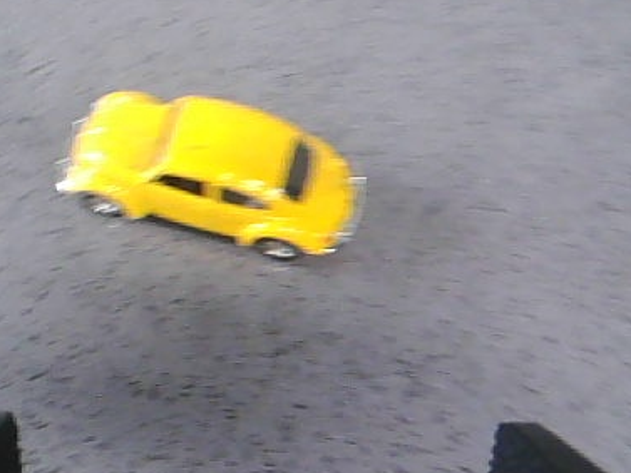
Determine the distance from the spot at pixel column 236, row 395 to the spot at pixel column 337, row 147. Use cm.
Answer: Somewhere around 11.3 cm.
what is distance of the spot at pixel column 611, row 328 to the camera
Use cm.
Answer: Its depth is about 31.3 cm.
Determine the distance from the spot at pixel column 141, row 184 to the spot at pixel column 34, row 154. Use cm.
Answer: ~6.0 cm
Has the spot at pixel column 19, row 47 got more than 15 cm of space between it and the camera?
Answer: yes
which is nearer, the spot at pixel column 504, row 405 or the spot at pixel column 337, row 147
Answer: That would be the spot at pixel column 504, row 405.
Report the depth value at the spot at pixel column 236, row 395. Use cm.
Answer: The camera is 28.7 cm from the spot at pixel column 236, row 395.
